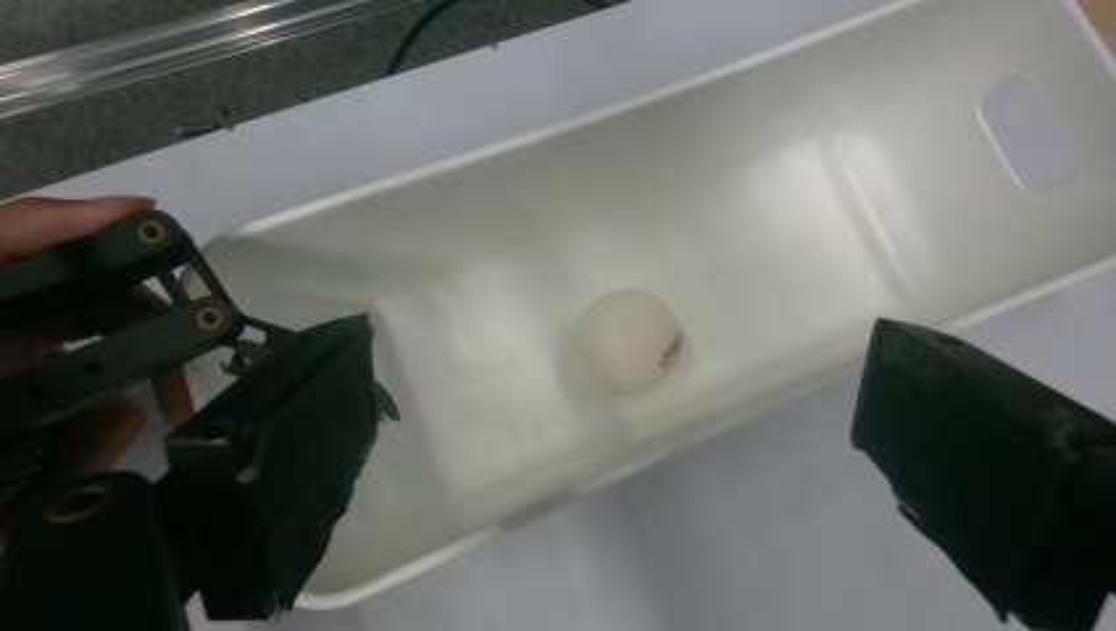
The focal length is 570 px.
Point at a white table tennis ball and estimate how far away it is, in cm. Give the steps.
Location: (630, 332)
Opposite edges: (630, 290), (630, 393)
Size in pixels = 393 - 290 = 103 px
Actual size ≈ 4.4 cm
Depth = focal length · actual size / size in pixels = 570 · 4.4 / 103 = 24.3 cm
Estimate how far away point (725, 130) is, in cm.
21.7
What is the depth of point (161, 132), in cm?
97.7
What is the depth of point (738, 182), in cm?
26.0
